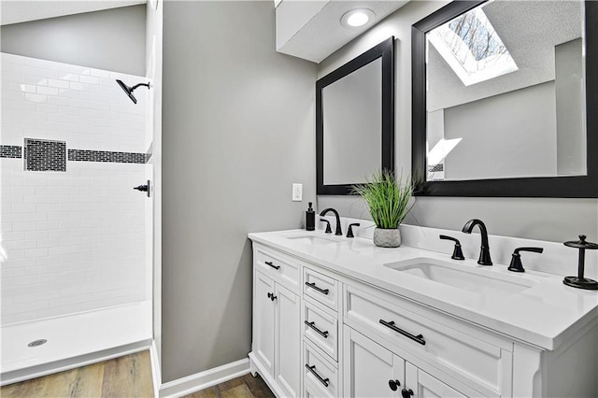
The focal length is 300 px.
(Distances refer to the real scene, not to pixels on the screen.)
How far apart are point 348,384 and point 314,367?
0.24 m

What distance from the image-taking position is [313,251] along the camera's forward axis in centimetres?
135

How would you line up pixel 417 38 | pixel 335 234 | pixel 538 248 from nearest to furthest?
pixel 538 248 → pixel 417 38 → pixel 335 234

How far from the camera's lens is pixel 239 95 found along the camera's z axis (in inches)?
74.5

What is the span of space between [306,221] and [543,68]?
1473 mm

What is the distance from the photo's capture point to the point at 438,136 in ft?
4.71

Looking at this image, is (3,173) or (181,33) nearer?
(181,33)

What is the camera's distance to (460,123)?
4.43 ft

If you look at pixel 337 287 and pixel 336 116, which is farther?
pixel 336 116

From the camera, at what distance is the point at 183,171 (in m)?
1.70

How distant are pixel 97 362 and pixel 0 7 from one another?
2634mm

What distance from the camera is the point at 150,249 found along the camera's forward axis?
89.7 inches

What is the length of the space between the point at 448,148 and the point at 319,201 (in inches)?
40.4

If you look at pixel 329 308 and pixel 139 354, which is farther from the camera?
pixel 139 354

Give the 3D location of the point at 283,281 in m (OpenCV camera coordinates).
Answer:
(-0.08, 0.43, 1.53)

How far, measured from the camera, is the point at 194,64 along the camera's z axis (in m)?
1.74

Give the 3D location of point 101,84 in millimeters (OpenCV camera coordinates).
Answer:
(-1810, -1048, 2723)

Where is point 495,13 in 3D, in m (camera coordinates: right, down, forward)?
(0.81, -0.77, 1.23)

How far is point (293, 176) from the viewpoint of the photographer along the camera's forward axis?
212 cm

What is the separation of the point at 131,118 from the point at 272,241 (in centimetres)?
220

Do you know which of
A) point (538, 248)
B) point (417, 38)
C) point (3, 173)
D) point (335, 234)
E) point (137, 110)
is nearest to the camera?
point (538, 248)

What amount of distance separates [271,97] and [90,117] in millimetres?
1846

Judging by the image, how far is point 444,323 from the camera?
0.77m
